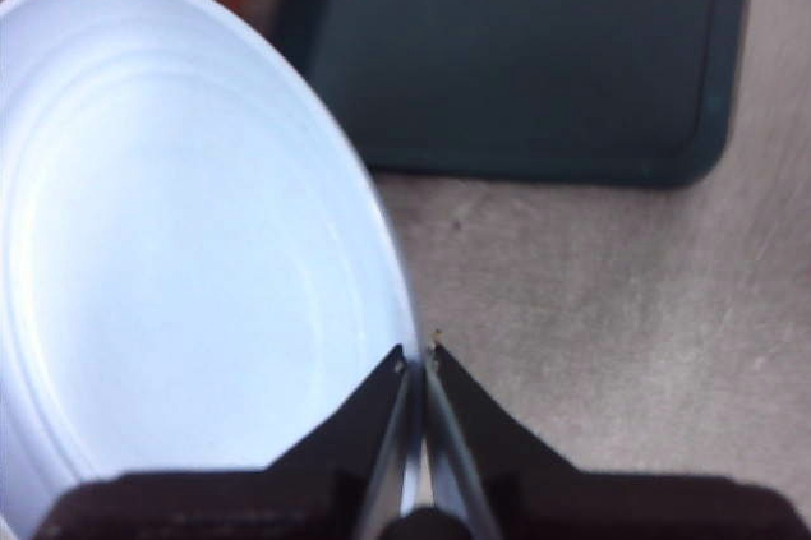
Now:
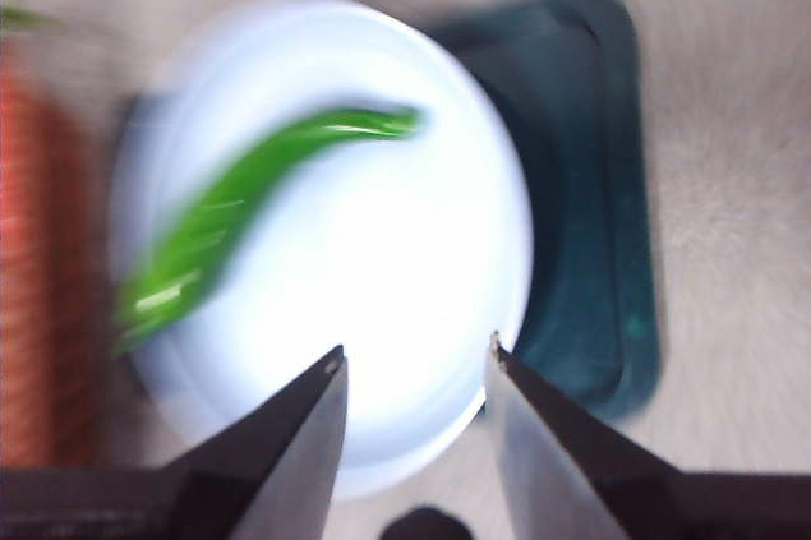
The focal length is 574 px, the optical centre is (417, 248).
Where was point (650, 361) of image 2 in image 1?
[715, 132]
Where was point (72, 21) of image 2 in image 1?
out of view
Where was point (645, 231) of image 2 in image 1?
[731, 37]
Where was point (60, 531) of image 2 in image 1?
on the gripper
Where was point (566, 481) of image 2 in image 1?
on the gripper
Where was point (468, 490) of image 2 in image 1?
[529, 245]
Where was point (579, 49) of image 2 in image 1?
out of view
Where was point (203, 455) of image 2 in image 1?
on the gripper
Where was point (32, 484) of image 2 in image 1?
on the gripper
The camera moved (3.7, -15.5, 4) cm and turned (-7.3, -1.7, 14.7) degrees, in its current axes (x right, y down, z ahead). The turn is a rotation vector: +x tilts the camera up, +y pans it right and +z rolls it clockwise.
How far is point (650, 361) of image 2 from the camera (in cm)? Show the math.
Same point in image 1: (715, 132)
Lens distortion: small
Corrected for the turn = (715, 132) rotated by (7.3, 1.7, -14.7) degrees = (699, -28)
Shift in y = -28 − 361 = -389 px
Pixels from centre = -28 − 248 = -276 px
Depth = (focal length × move down − pixels from centre × move ahead) / shift = (574 × (-15.5) − (-276) × 4) / (-389) = (-8897 − (-1104)) / (-389) = -7793 / (-389) = 20.0 cm
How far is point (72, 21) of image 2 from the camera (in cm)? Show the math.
Same point in image 1: out of view, so can't triangulate
Depth ≈ 33.7 cm
